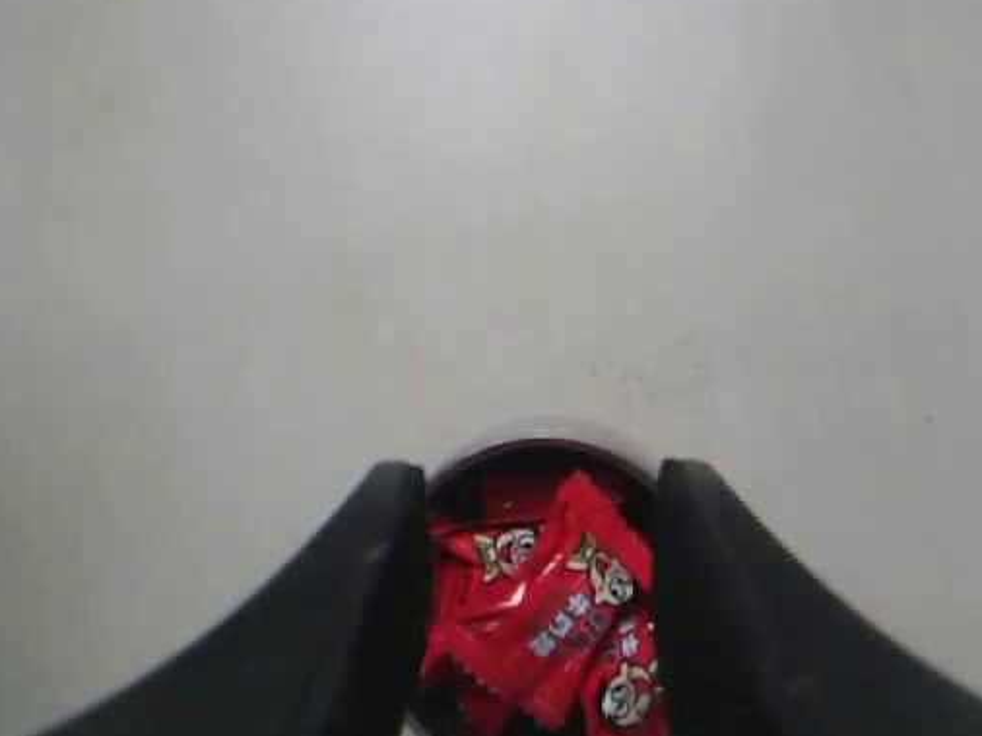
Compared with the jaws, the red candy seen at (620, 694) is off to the right.
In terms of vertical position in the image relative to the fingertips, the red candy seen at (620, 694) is further down.
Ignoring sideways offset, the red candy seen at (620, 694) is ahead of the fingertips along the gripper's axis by 4 cm.
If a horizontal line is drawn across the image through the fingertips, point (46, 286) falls above it.
